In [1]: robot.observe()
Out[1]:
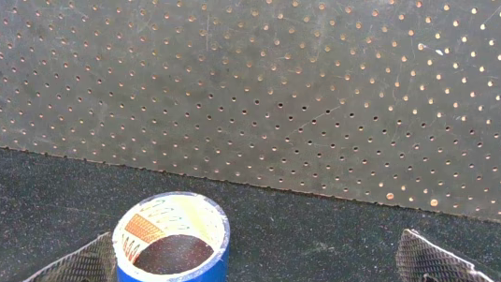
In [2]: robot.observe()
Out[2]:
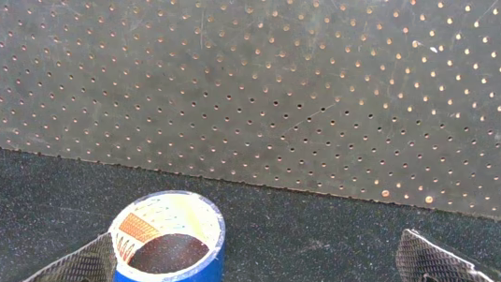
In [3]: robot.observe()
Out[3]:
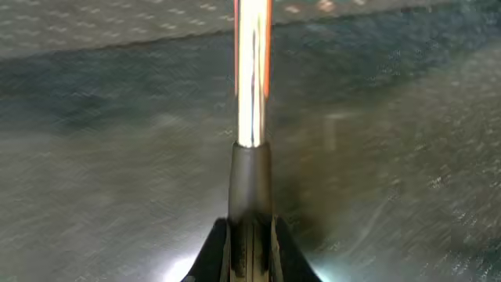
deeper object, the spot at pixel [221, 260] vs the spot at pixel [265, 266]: The spot at pixel [265, 266].
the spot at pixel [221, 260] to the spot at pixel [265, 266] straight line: 3 centimetres.
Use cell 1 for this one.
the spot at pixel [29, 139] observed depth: 40 centimetres.
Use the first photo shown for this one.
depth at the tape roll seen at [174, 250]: 29 centimetres.
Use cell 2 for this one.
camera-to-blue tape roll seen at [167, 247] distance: 29 centimetres.
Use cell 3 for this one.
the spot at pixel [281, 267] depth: 7 centimetres.
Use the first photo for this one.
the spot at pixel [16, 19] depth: 35 centimetres.
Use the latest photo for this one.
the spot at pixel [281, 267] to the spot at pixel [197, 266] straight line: 2 centimetres.
